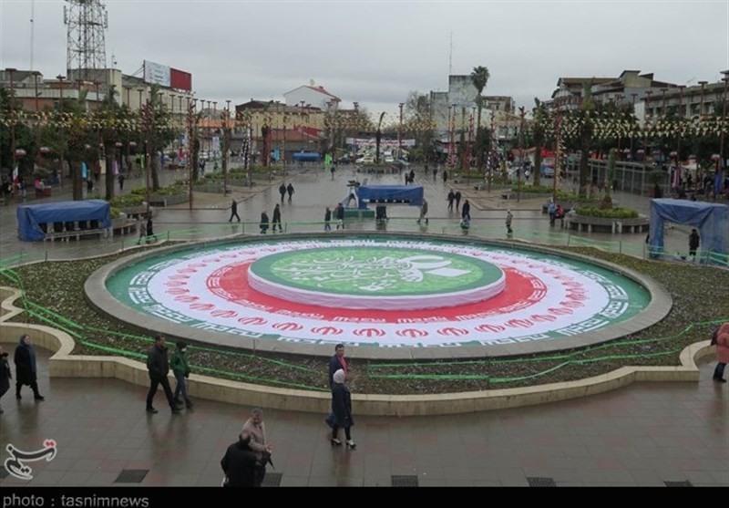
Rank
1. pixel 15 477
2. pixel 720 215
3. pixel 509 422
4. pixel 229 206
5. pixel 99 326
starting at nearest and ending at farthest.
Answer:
1. pixel 15 477
2. pixel 509 422
3. pixel 99 326
4. pixel 720 215
5. pixel 229 206

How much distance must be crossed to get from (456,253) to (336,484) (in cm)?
1897

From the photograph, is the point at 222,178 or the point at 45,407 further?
the point at 222,178

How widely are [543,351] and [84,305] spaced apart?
11.9m

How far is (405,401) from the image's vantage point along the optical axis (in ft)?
39.8

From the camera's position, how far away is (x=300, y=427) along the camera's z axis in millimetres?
11695

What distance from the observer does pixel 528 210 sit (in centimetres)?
4912

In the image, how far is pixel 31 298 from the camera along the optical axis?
19.0 m

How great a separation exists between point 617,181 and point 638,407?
6043 cm

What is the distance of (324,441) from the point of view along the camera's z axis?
1114 centimetres

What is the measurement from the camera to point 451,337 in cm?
1681

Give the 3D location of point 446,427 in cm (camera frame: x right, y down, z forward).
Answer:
(138, 292, 1174)

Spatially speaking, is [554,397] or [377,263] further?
[377,263]

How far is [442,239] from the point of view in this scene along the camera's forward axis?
31.5 metres

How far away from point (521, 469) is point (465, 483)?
998mm

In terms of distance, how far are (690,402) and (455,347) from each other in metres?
4.65

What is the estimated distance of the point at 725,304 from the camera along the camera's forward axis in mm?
19828

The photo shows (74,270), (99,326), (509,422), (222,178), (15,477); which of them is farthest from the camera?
(222,178)

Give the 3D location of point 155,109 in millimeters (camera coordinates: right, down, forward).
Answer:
(-20920, -14402, 69625)

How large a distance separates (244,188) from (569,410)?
54.2 meters

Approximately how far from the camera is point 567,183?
79.9 meters

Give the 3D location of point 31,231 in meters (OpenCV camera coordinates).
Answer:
(-15.04, -1.03, 31.42)
